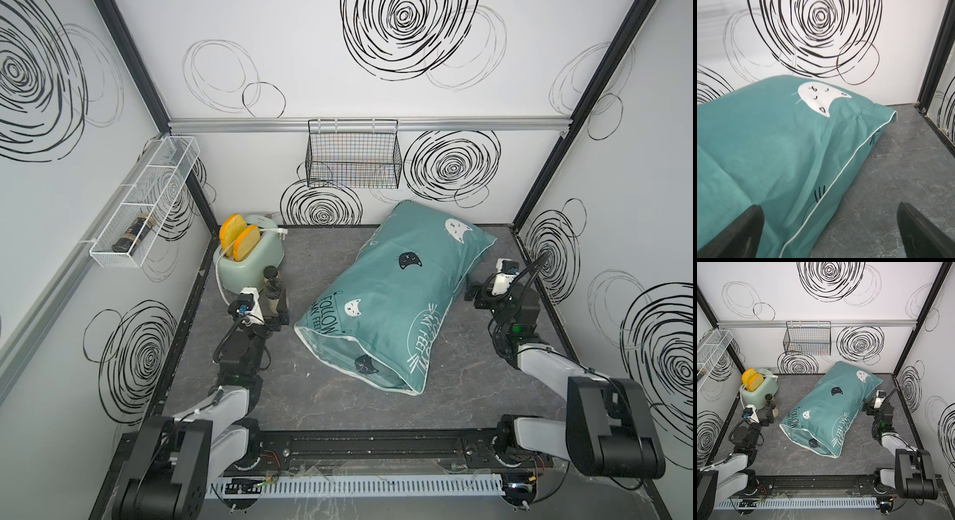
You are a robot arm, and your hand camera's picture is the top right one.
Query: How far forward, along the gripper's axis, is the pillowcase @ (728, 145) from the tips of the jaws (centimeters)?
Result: That'd be 7.4 centimeters.
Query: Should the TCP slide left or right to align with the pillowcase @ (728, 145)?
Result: Pretty sure it's left.
